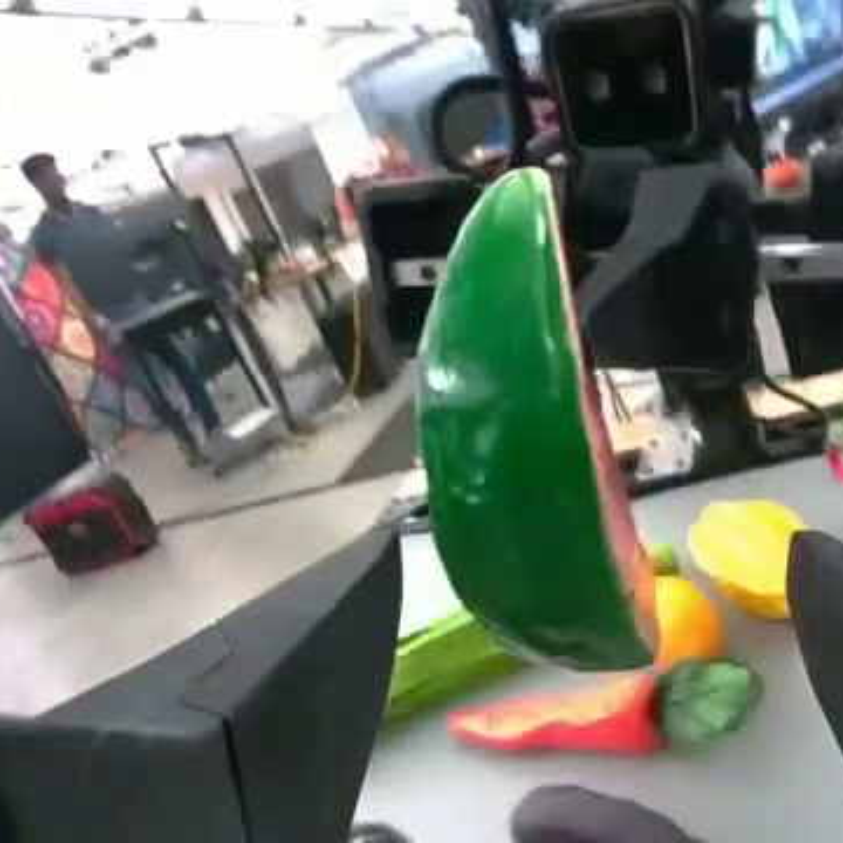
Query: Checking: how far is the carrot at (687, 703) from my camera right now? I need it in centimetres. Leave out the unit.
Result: 41.3
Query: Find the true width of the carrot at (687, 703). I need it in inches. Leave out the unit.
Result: 1.5
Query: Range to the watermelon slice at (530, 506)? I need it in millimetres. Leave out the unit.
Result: 108
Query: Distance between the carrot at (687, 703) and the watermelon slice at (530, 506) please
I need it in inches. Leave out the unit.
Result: 13.6
